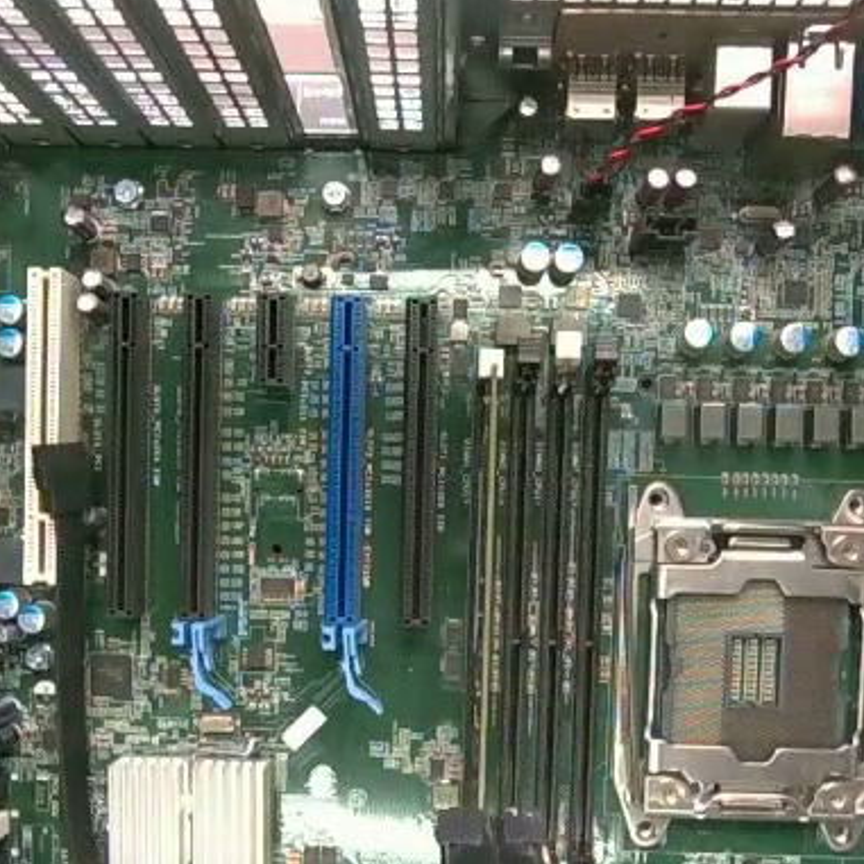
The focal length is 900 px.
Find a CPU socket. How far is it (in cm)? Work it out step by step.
Location: (751, 674)
Endpoints: (749, 820), (755, 523)
Apparent span = √((755 − 749)² + (820 − 523)²) = 297 px
Actual span ≈ 8.3 cm
Distance from the camera = focal length × actual span ÷ apparent span = 900 × 8.3 ÷ 297 = 25.2 cm
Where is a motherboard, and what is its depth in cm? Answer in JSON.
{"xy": [513, 470], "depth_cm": 25.0}
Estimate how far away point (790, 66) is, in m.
0.218
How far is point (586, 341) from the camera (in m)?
0.249
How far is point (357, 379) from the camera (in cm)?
24.3
